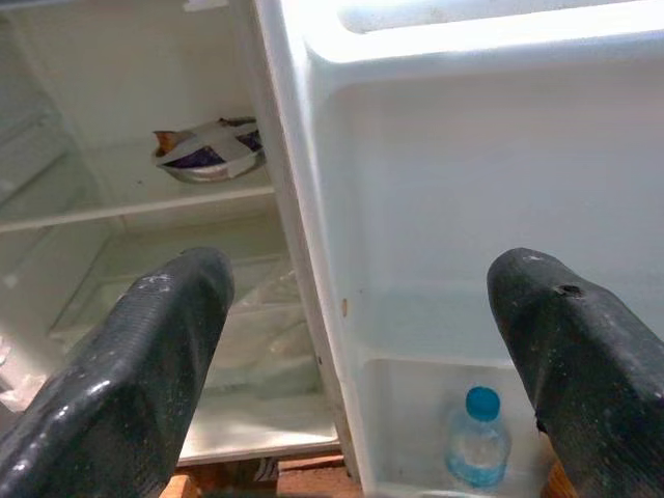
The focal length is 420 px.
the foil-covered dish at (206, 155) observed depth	48.9 cm
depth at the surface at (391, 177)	27.3 cm
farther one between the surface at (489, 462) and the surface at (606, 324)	the surface at (489, 462)
